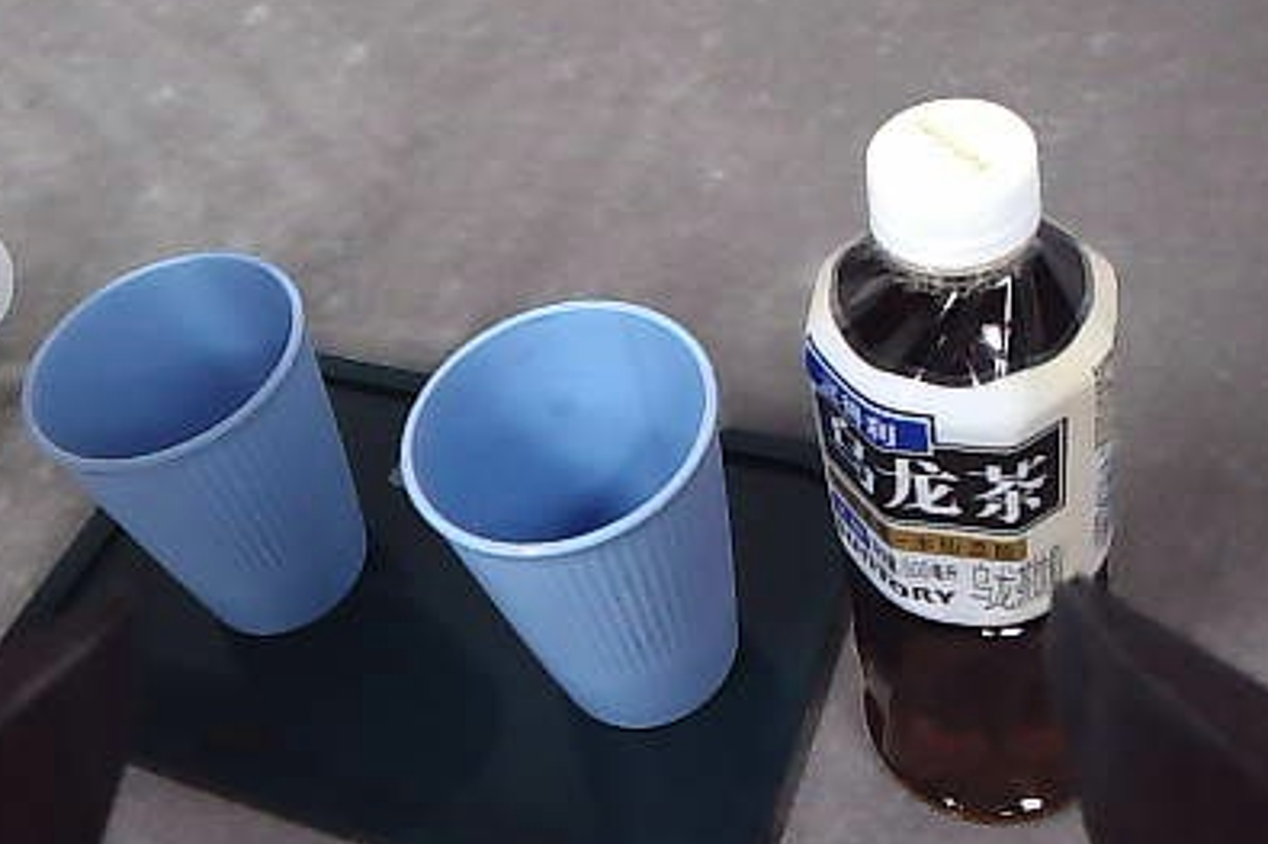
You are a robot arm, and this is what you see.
object width the bottle ... 56 millimetres
farthest of the dark tray and the bottle ... The dark tray
